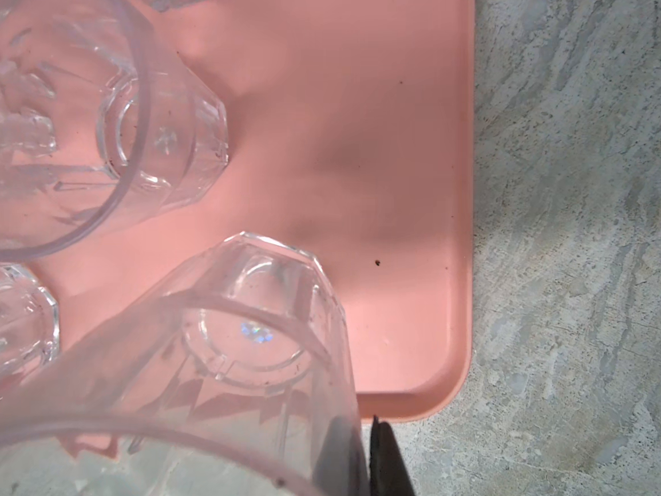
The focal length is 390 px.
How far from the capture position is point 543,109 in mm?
179

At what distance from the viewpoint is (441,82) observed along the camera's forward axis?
17.8 cm

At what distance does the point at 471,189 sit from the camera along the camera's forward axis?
0.576ft

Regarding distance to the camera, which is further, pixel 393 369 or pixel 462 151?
pixel 393 369

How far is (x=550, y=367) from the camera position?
197 millimetres

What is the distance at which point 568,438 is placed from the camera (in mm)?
201

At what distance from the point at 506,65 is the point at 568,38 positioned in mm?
31

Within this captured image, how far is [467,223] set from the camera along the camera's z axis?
0.586ft

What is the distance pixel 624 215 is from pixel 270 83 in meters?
0.186

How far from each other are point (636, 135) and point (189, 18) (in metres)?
0.225

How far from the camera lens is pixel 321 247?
0.195m

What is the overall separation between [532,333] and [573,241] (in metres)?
0.048

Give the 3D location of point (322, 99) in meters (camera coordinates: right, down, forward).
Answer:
(-0.003, -0.068, 0.185)

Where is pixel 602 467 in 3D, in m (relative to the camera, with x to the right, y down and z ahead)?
(0.145, 0.108, 0.202)

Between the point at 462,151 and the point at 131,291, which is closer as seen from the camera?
the point at 462,151

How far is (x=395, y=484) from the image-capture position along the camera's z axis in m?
0.074

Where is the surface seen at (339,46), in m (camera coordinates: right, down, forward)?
(0.005, -0.091, 0.181)

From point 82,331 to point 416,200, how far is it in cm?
18.3

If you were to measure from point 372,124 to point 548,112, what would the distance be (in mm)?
86

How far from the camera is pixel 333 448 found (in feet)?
0.277

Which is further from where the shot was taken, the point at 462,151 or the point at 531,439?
the point at 531,439
